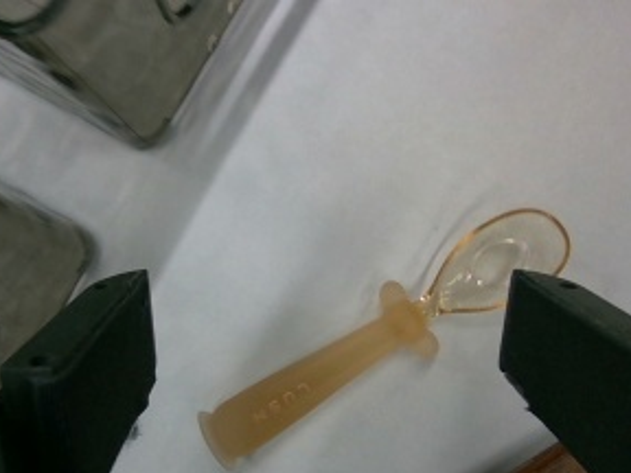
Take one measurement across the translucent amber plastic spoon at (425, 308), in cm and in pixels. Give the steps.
Physical size ≈ 13.7 cm
Edge pixels: (214, 450), (558, 220)
Size in pixels = sqrt((558 - 214)^2 + (450 - 220)^2) = 414 px
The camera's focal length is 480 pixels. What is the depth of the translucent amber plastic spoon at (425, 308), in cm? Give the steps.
Distance = focal length * physical size / size in pixels = 480 * 13.7 / 414 = 15.9 cm
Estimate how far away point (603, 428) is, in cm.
7.3
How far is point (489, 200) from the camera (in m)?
0.164
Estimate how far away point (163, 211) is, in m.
0.171
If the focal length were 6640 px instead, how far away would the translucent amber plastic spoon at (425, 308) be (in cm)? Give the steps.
Distance = focal length * physical size / size in pixels = 6640 * 13.7 / 414 = 219.7 cm
